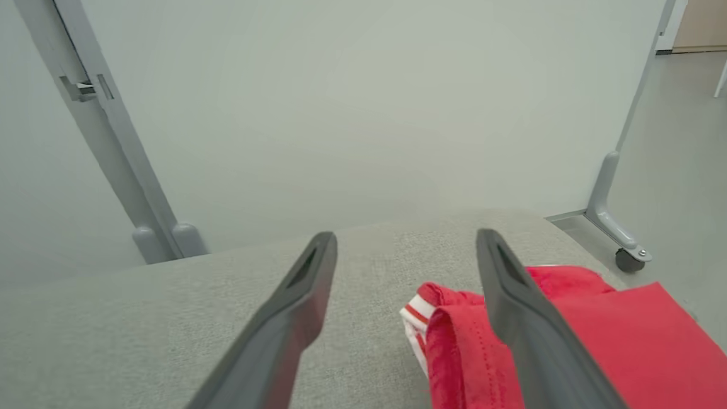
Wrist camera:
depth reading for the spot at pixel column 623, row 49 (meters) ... 0.677
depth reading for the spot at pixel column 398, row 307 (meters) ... 0.297
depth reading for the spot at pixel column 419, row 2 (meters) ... 0.552
